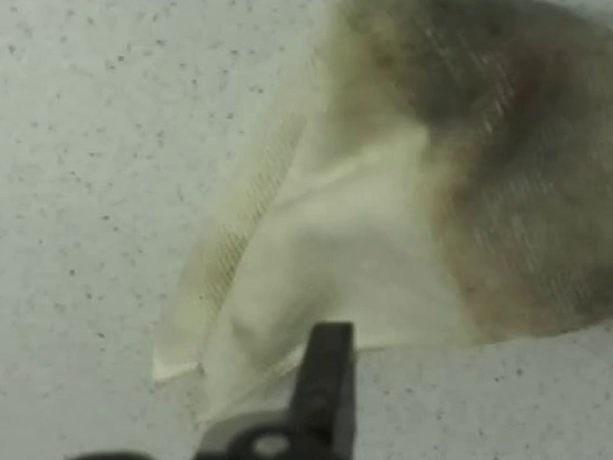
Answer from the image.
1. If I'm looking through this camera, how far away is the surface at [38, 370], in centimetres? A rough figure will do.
roughly 38 cm
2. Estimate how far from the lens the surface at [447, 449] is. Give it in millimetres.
roughly 347 mm
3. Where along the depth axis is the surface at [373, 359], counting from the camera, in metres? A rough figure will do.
roughly 0.33 m
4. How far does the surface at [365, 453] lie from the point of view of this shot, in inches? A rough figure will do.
roughly 14 in
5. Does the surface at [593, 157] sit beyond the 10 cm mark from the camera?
yes
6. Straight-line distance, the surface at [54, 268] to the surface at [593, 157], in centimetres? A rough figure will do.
roughly 20 cm
